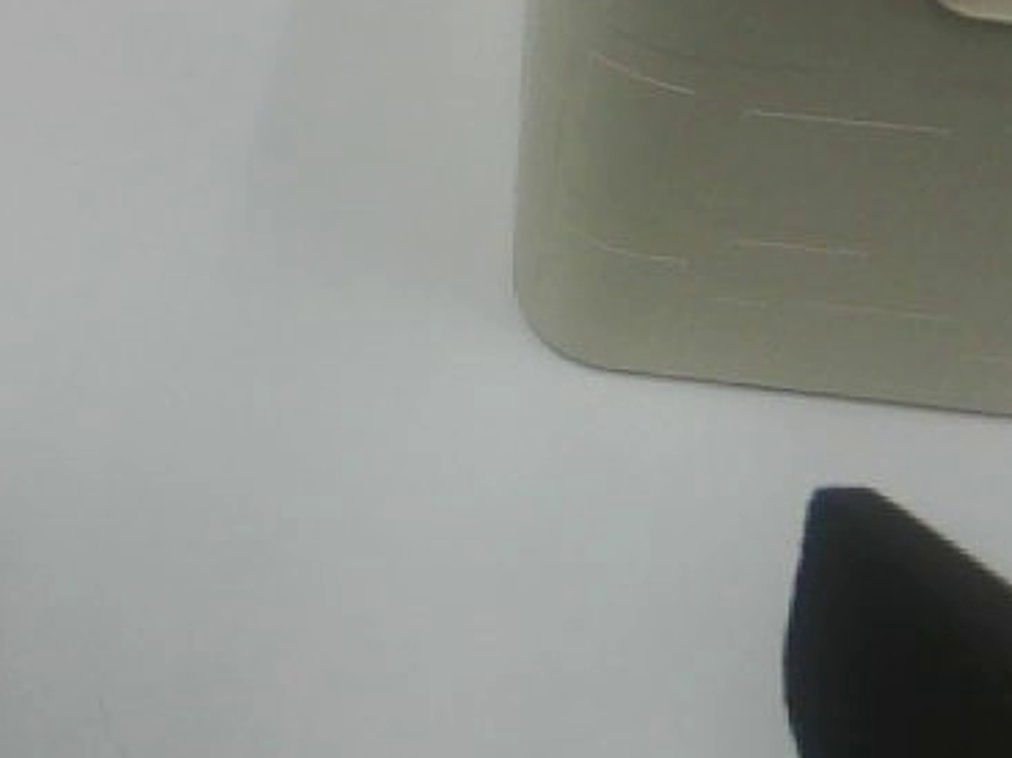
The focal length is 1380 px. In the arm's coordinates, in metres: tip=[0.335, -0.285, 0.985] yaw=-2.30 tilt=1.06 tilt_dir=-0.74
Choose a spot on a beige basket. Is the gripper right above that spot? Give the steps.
Beige basket: pixel (897, 95)
Going straight down, the gripper lands: below the picture
Error right in the picture ≈ 0.119 m
Error up in the picture ≈ 0.165 m
Picture right, in the arm's axes = (cos(yaw), sin(yaw)) = (cos(-2.30), sin(-2.30)) = (-0.666, -0.746)
Picture up, in the arm's axes = (-sin(yaw), cos(yaw)) = (0.746, -0.666)
Move = error right × picture right + error up × picture up = 0.119 × (-0.666, -0.746) + 0.165 × (0.746, -0.666) = (0.044, -0.199) m
Goal = tip + move = (0.335, -0.285) + (0.044, -0.199) = (0.379, -0.484) m
Distance to move = √(0.044² + (-0.199)²) = 0.204 m
Lined up (within 0.02 m)? 0.204 ≥ 0.02, so no
